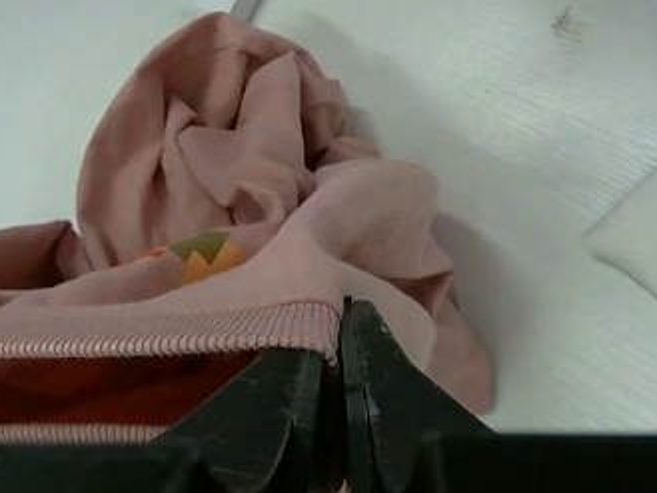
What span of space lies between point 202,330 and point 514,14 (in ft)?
1.028

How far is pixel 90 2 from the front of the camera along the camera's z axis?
54.9 cm

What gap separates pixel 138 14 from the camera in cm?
52.1

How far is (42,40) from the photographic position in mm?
569

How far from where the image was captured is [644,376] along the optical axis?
12.85 inches

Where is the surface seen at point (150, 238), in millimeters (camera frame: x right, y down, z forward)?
(-78, -4, 349)

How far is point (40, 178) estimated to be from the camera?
1.771ft

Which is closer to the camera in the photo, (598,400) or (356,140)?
(598,400)

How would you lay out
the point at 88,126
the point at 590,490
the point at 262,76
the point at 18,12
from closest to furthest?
the point at 590,490 < the point at 262,76 < the point at 88,126 < the point at 18,12

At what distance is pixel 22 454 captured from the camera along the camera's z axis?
1.39 inches

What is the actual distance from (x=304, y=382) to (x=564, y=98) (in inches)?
11.74

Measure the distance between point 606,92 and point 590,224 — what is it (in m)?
0.062

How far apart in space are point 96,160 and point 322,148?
113mm

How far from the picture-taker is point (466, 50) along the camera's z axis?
0.395m

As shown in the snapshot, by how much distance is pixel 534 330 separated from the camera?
35.3 centimetres

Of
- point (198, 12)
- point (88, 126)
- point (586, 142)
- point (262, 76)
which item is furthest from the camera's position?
point (88, 126)

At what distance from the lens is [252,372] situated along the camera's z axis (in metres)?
0.108

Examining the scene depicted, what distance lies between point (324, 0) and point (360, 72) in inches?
2.18

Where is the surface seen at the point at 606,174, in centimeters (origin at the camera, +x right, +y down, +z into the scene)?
(12.4, -3.2, 34.9)

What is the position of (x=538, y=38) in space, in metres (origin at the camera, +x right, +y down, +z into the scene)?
(0.102, -0.101, 0.377)

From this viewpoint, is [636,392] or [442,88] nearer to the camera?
[636,392]

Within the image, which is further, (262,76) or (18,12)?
(18,12)

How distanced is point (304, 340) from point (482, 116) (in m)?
0.291
